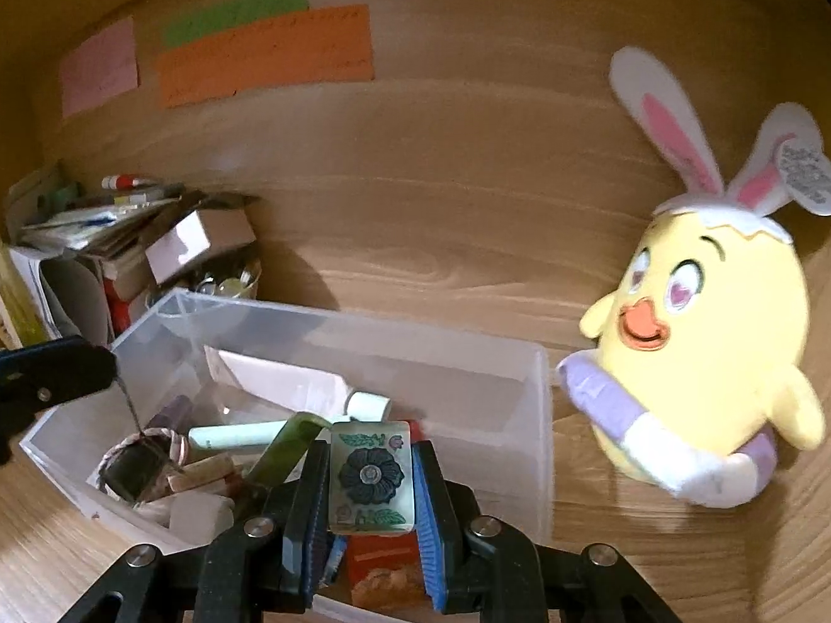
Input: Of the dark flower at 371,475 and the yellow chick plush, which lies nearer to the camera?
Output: the dark flower
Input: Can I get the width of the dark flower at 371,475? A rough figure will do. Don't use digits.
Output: two centimetres
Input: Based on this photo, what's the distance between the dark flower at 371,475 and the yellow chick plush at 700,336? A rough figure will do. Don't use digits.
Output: seventeen centimetres
